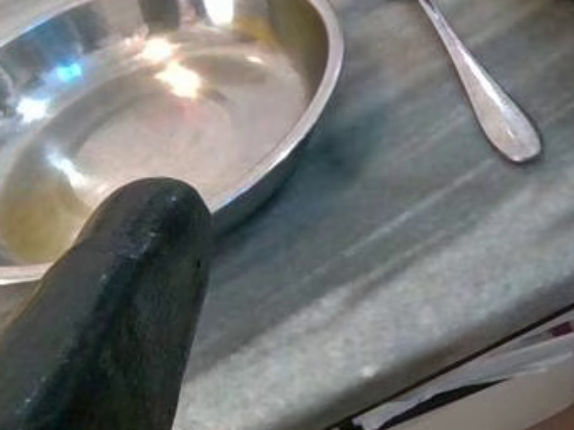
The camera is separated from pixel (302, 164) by 24 cm.
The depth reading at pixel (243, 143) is 25 cm.
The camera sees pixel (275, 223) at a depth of 23 cm.
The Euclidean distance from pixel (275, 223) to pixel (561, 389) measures 67 cm.
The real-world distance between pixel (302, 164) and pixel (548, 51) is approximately 10 cm.
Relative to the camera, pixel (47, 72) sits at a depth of 29 cm.
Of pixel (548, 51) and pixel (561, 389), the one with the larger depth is pixel (561, 389).
